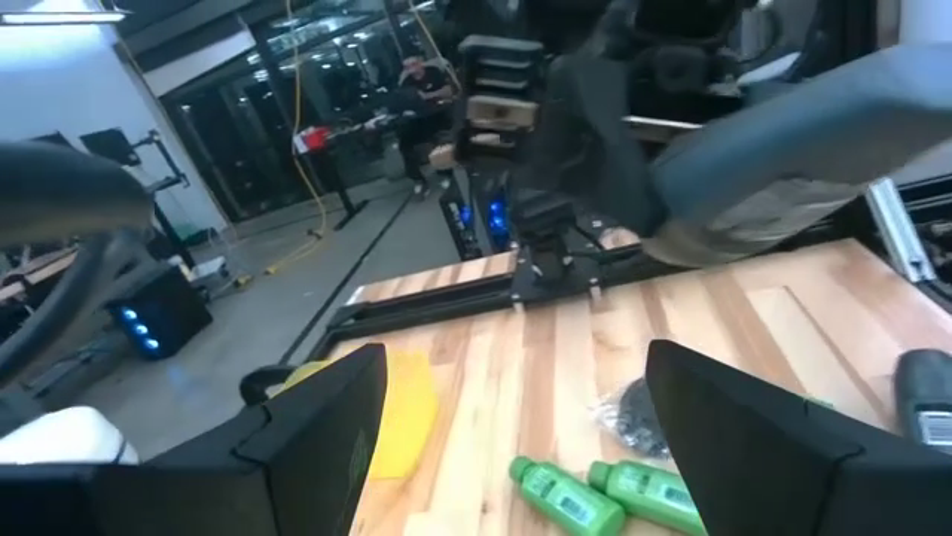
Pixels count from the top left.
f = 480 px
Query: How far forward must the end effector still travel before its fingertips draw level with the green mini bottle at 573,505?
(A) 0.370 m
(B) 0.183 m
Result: B
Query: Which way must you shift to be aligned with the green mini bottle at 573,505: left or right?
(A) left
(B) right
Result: B
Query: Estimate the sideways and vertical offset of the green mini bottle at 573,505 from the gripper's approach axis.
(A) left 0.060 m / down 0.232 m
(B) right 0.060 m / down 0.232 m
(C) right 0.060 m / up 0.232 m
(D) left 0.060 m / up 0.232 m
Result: B
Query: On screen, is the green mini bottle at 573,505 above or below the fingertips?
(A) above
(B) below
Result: B
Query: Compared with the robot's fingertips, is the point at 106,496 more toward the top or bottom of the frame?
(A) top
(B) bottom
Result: B
